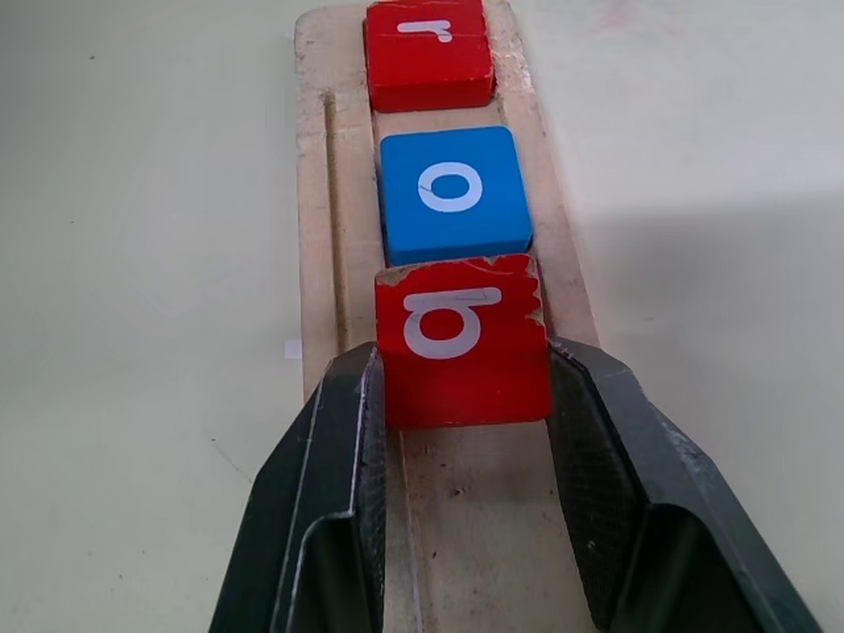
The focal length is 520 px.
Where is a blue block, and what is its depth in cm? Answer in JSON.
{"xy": [452, 190], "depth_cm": 11.5}
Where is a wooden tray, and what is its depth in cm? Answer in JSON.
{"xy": [479, 550], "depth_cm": 9.3}
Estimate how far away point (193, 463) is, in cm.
10.7
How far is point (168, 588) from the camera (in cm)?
9.8
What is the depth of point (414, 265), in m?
0.101
